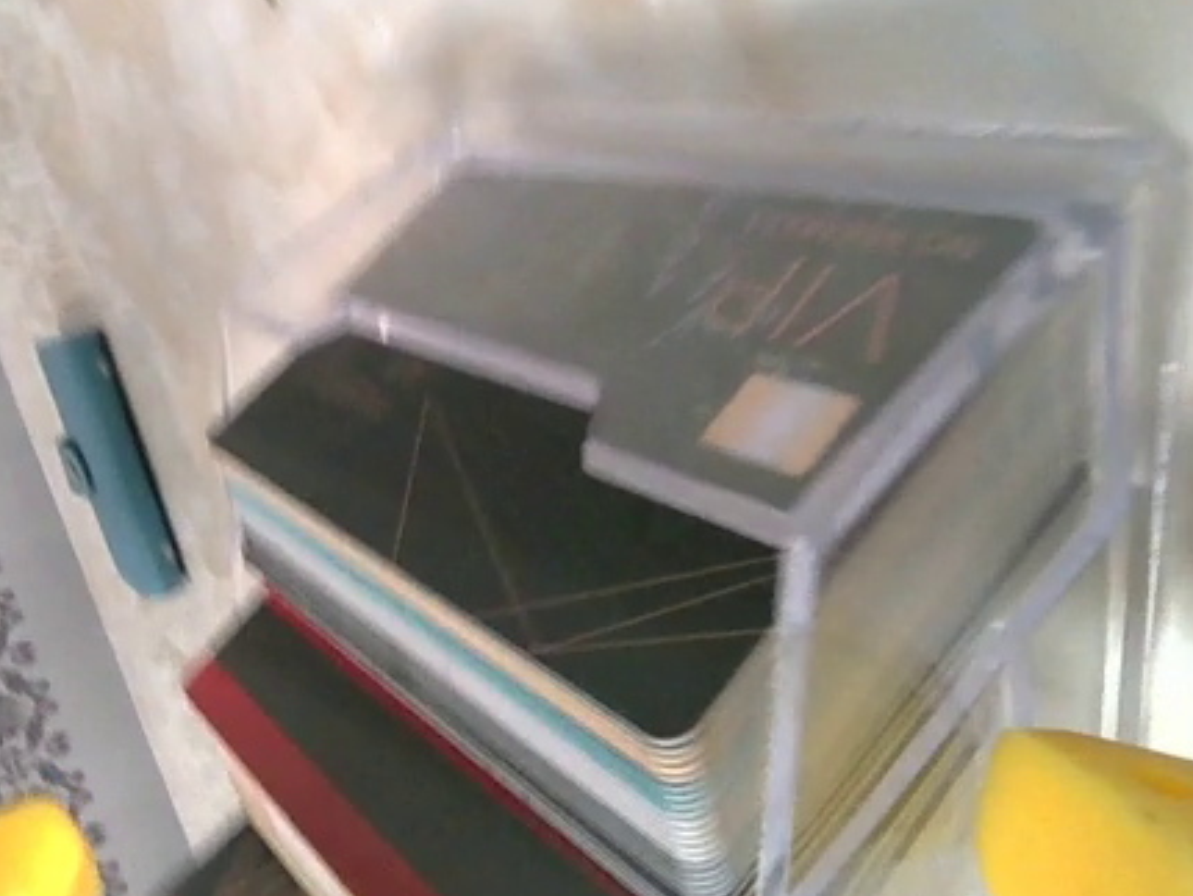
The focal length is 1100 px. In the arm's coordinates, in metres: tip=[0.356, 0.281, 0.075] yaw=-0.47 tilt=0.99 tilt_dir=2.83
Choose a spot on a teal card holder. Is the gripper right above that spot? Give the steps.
Teal card holder: at (115, 456)
Where the gripper would land: (914, 513)
Offset right in the image ≈ -0.285 m
Offset up in the image ≈ -0.165 m, ignoring height (the point only appears above the landing spot because of the viewpoint)
Image right, in the arm's axes = (cos(yaw), sin(yaw)) = (cos(-0.47), sin(-0.47)) = (0.892, -0.453)
Image up, in the arm's axes = (-sin(yaw), cos(yaw)) = (0.453, 0.892)
Move = offset right * image right + offset up * image up = -0.285 * (0.892, -0.453) + (-0.165) * (0.453, 0.892) = (-0.329, -0.018) m
Target = tip + move = (0.356, 0.281) + (-0.329, -0.018) = (0.027, 0.263) m
Length of the move = sqrt((-0.329)^2 + (-0.018)^2) = 0.329 m
Lined up (within 0.02 m)? 0.329 >= 0.02, so no
